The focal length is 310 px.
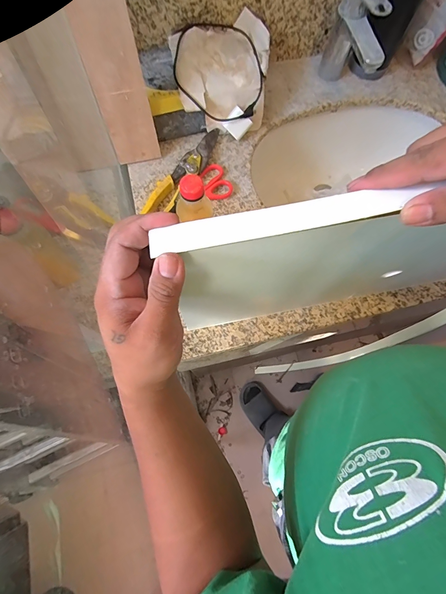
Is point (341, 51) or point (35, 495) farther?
point (35, 495)

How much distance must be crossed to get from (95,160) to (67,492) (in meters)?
1.351

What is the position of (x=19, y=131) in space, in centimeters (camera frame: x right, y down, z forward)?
(-34.9, -28.4, 52.6)

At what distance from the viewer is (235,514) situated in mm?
297

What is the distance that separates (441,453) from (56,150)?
704mm

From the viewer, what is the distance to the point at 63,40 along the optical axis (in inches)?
20.02

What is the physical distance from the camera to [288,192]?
2.531 feet

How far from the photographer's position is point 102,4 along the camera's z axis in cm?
40.4

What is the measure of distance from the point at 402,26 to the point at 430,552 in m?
0.813

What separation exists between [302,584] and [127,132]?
62.3cm

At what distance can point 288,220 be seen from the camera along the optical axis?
0.699 feet

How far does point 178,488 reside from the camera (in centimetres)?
26.2

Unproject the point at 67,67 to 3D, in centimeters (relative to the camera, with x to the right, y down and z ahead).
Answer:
(-27.2, -40.3, 53.7)

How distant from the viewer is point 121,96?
490mm

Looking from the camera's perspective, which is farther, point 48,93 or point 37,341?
point 37,341

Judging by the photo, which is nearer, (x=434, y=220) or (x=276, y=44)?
(x=434, y=220)

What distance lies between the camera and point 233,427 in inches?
50.20

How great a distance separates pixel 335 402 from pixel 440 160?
9.32 inches

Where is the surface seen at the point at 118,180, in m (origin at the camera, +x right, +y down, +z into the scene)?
(-0.199, -0.221, 0.581)

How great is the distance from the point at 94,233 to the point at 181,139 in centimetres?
25.7

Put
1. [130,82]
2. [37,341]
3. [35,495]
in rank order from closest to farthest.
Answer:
[130,82]
[37,341]
[35,495]

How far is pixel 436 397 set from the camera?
9.81 inches

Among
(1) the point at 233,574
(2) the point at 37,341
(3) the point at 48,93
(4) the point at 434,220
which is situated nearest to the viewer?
(4) the point at 434,220
